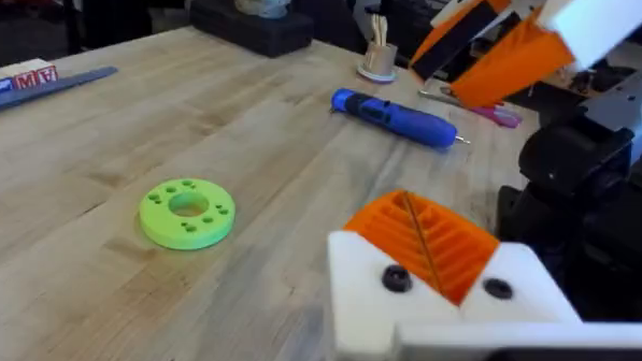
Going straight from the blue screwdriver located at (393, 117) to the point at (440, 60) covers 30.5 centimetres.
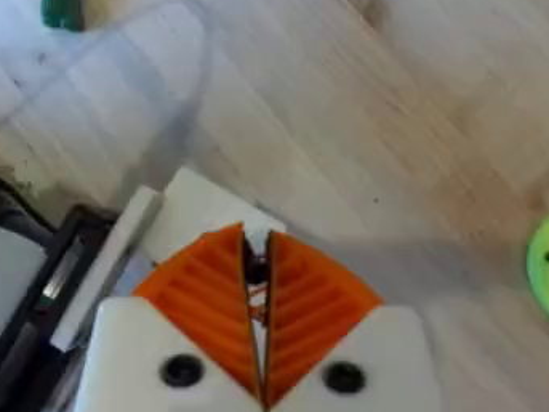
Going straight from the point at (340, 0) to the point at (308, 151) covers 10.8 centimetres.
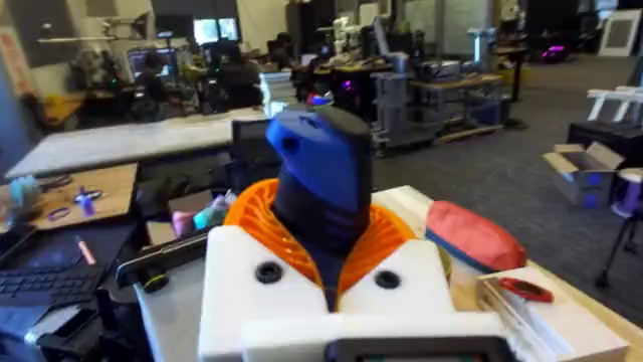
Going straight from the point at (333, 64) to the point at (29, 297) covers 478.5 centimetres.
